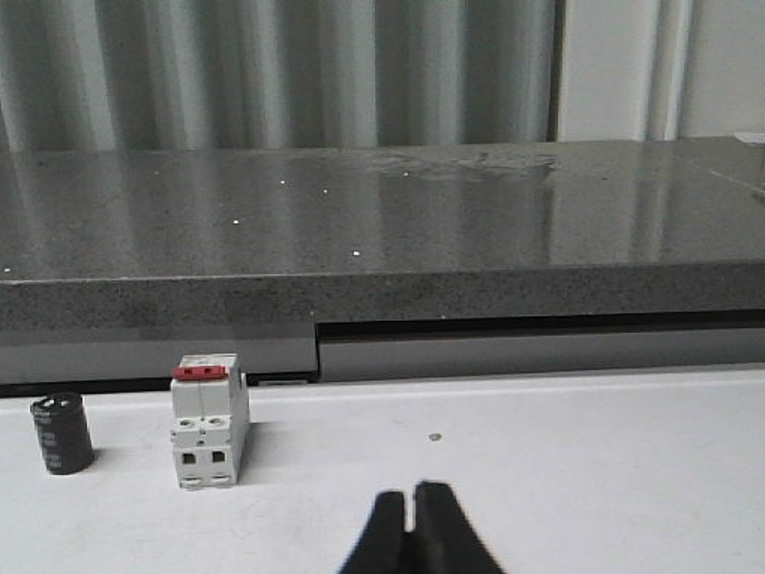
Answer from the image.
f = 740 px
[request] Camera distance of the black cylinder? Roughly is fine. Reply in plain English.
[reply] About 19 in from the camera.
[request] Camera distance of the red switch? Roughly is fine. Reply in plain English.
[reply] About 18 in from the camera.
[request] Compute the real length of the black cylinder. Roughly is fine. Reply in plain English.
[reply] Somewhere around 2 in.
